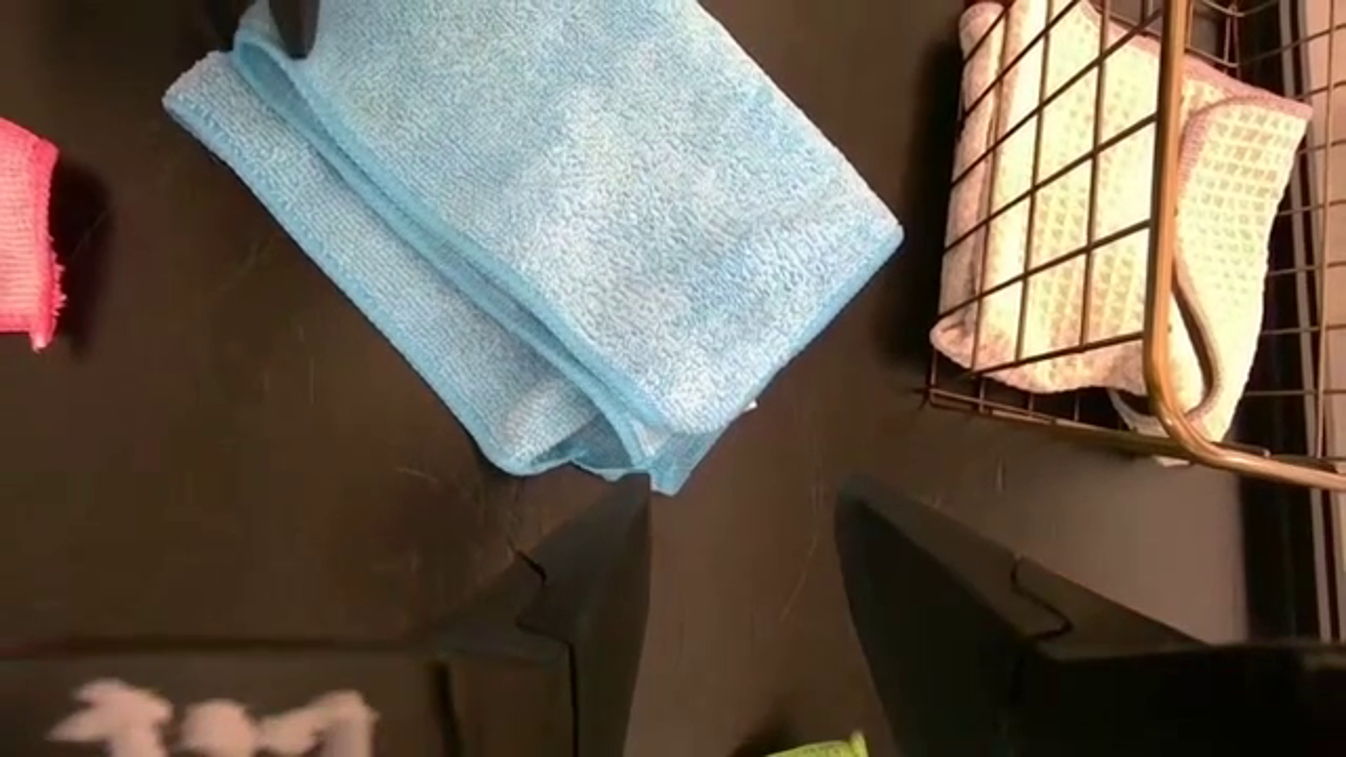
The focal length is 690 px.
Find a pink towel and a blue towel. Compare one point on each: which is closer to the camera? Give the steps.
Pink towel: pixel (30, 272), depth ≈ 18.3 cm
Blue towel: pixel (549, 177), depth ≈ 22.2 cm
Comparison: 18.3 < 22.2
Closer to the camera: pink towel
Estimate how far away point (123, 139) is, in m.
0.20
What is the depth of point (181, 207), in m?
0.20
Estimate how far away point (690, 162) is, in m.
0.23
